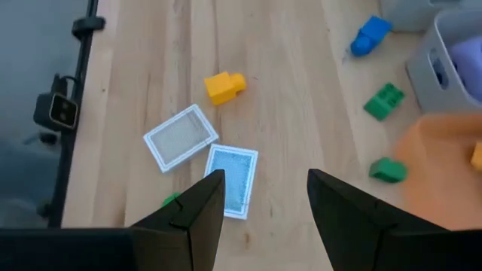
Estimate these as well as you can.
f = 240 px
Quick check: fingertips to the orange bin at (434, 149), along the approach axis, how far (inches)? 8.2 in
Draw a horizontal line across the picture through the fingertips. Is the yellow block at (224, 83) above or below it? above
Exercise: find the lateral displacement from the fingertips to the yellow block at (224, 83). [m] 0.036 m left
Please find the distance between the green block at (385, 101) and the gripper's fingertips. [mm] 308 mm
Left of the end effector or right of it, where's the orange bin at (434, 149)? right
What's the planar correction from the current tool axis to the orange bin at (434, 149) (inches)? 10.0 in right and 3.0 in down
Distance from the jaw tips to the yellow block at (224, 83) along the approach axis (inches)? 10.3 in
